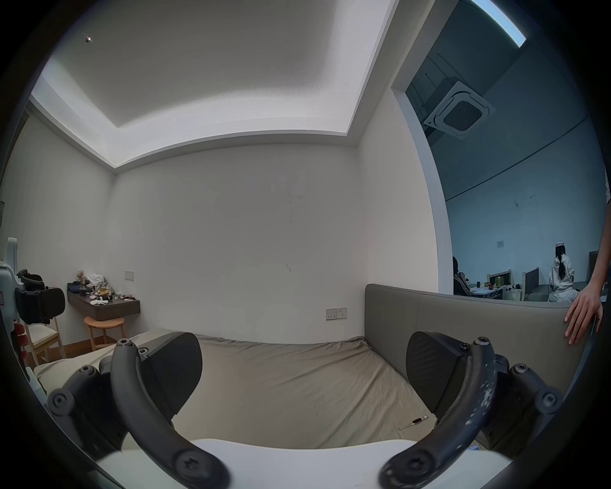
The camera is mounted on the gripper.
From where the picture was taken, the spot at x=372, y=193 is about 140.2 cm away.
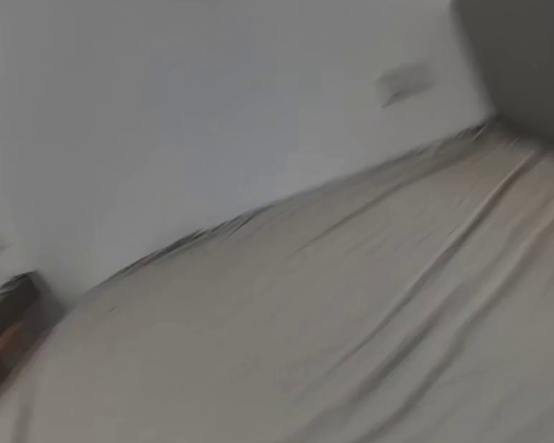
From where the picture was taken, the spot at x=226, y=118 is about 150.1 cm away.
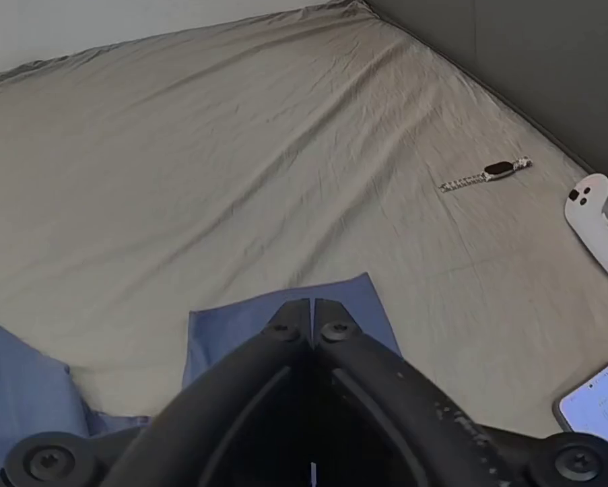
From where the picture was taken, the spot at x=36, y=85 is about 94.1 cm away.
